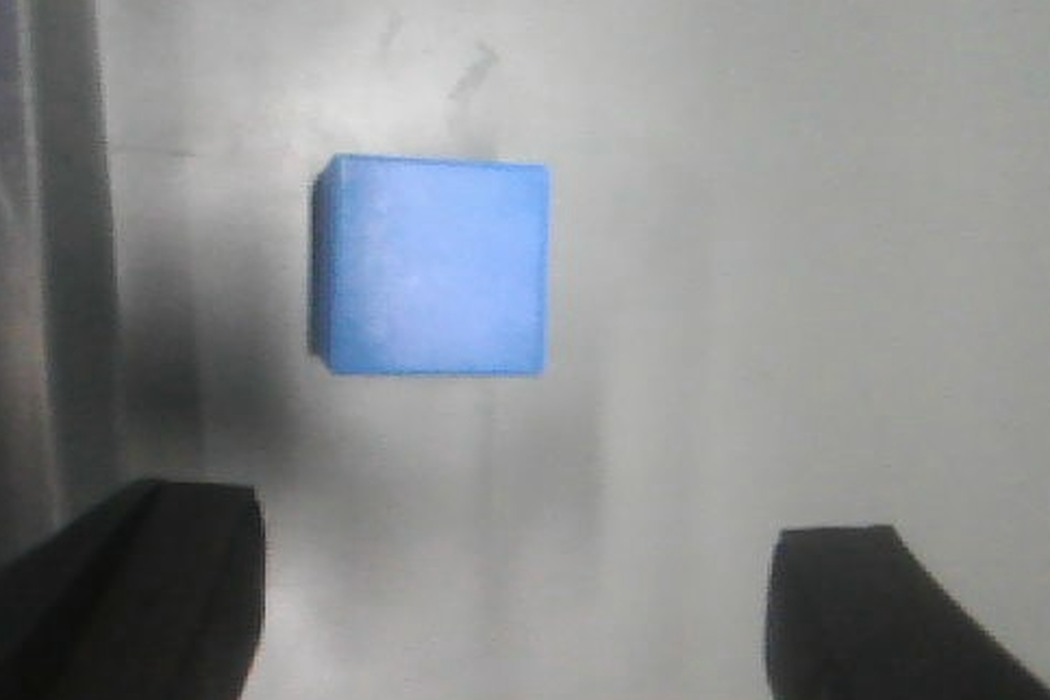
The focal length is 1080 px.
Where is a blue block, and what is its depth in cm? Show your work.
Location: (431, 264)
Opposite edges: (426, 375), (433, 160)
Span in pixels = √((433 − 426)² + (375 − 160)²) = 215 px
Real span ≈ 3.3 cm
Distance = focal length × real span ÷ span in pixels = 1080 × 3.3 ÷ 215 = 16.6 cm
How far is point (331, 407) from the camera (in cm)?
20.5
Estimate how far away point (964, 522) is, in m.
0.25
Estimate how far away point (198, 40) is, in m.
0.19
